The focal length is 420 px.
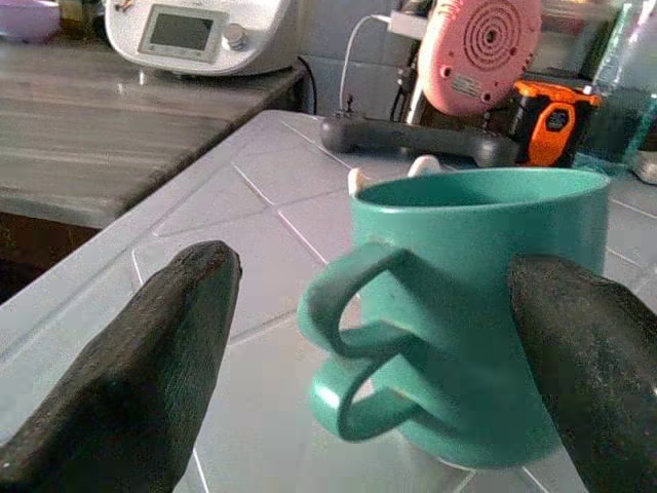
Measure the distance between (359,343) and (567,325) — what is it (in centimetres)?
5.2

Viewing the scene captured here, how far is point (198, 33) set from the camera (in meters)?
0.617

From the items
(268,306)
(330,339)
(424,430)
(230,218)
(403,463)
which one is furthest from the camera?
(230,218)

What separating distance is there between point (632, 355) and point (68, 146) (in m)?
0.438

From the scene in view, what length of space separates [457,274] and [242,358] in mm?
117

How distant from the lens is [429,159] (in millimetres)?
186

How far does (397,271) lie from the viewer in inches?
4.59

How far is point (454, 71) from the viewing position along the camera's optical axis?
45.3 centimetres

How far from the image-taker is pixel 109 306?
20.9 cm

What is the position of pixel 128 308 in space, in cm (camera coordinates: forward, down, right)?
(6.8, 1.1, -3.3)

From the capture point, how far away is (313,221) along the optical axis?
30.9 centimetres

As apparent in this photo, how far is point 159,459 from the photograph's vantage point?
0.064 meters

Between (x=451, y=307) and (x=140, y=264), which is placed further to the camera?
(x=140, y=264)

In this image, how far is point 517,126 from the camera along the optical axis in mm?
446

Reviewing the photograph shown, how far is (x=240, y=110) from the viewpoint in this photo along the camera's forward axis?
53.1 cm

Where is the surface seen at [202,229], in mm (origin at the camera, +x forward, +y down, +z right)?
(283, -7, -86)

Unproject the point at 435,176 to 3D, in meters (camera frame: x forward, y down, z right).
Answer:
(0.177, -0.027, 0.046)

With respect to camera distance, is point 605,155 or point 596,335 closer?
point 596,335

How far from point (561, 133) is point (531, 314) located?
41.7 centimetres

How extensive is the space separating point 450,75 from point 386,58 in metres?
0.416

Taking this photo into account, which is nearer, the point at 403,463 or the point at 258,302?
the point at 403,463

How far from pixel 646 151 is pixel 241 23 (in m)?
0.559

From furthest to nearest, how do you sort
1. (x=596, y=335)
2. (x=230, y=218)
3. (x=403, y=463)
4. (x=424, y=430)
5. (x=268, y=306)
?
(x=230, y=218)
(x=268, y=306)
(x=403, y=463)
(x=424, y=430)
(x=596, y=335)
